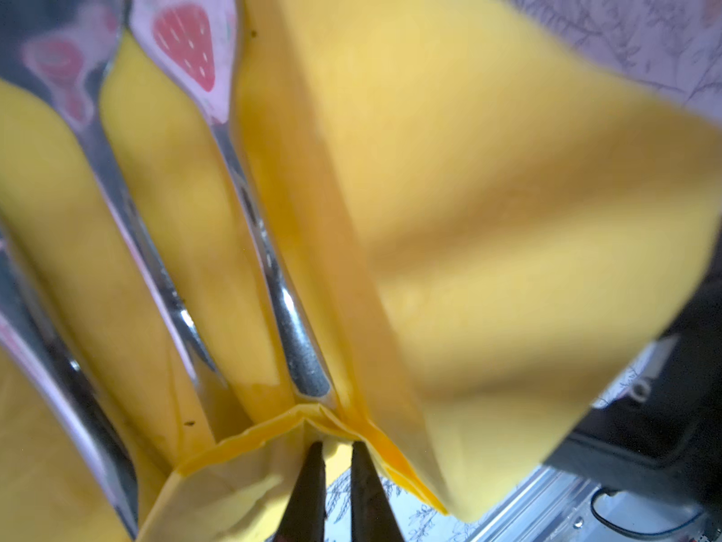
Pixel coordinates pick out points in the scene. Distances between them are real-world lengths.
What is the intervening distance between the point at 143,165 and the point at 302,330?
0.051m

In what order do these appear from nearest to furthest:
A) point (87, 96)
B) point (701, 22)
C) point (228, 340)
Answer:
point (87, 96), point (228, 340), point (701, 22)

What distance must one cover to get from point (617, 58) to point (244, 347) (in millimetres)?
163

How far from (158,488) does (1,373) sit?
0.150 feet

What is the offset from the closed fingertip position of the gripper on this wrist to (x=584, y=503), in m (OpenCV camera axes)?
(0.174, 0.108, 0.141)

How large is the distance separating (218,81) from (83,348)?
6.1 centimetres

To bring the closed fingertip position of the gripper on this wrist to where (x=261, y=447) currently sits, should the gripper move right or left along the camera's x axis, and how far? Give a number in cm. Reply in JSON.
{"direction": "left", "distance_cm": 1.9}

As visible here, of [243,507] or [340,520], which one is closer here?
[243,507]

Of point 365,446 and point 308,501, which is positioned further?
point 365,446

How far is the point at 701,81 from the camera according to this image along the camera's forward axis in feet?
0.513

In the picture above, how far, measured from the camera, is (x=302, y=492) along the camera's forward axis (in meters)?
0.069

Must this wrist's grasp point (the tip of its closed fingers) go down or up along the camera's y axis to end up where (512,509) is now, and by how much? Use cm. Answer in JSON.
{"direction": "down", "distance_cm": 8.2}

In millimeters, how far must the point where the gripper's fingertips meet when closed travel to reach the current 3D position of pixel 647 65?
184

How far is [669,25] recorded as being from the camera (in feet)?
0.440

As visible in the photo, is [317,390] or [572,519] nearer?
[317,390]

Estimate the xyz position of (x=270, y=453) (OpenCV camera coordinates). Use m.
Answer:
(-0.025, 0.047, 0.080)

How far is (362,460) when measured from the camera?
0.081 metres

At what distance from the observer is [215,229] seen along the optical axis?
0.068 m

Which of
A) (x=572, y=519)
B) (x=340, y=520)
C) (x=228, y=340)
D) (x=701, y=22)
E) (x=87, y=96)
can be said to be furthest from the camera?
(x=572, y=519)

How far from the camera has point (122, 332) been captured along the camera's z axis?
6.4 cm

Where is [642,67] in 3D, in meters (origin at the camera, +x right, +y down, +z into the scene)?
(0.111, -0.075, 0.132)

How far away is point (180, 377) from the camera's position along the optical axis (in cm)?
7.3

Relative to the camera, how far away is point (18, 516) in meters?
0.063

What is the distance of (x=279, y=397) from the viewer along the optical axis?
0.087 meters

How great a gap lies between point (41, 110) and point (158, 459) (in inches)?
3.07

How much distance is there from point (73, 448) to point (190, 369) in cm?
3.0

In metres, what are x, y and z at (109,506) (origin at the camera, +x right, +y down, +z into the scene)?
(-0.066, 0.058, 0.072)
